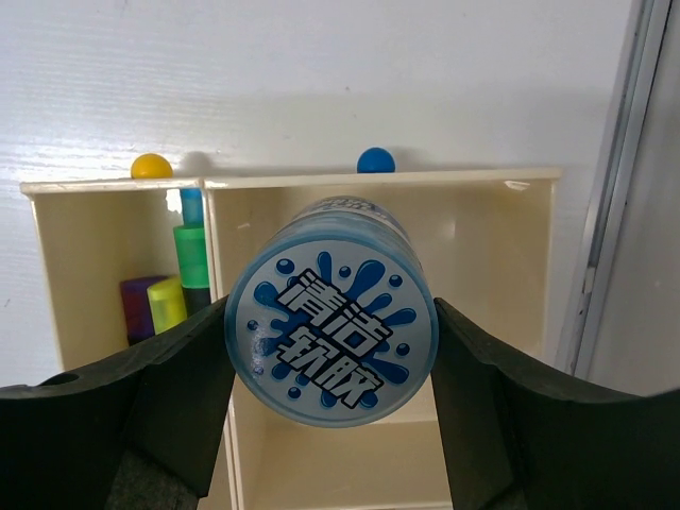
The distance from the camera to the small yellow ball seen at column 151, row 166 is 19.6 cm.
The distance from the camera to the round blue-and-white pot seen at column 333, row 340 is 12.4 cm.
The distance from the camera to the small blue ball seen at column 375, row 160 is 20.3 cm.
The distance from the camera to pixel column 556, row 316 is 26.9 cm.
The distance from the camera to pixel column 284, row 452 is 24.7 cm.
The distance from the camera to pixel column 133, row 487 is 7.6 cm.
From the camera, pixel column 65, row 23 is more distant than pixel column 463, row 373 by 12.4 cm.
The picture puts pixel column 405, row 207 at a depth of 24.6 cm.
